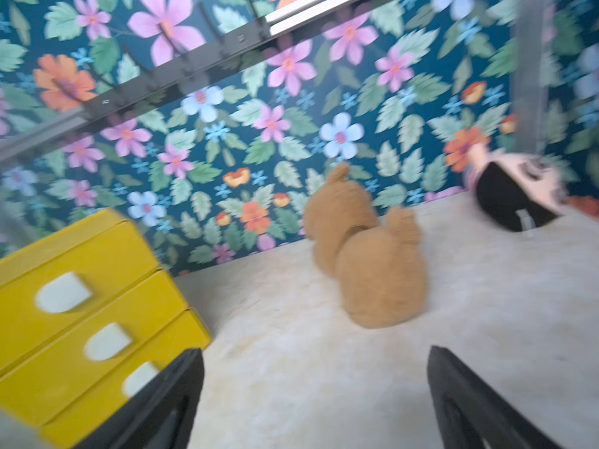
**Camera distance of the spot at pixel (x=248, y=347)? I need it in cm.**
Approx. 38.4 centimetres.

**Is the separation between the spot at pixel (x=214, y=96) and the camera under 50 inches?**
Yes.

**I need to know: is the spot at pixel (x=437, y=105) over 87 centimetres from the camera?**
No.

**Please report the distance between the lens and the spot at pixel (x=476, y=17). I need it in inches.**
Approx. 15.5 inches.

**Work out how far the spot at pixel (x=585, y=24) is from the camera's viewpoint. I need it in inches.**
Approx. 14.1 inches.

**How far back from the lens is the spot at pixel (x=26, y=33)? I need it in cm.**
Approx. 49.0 centimetres.

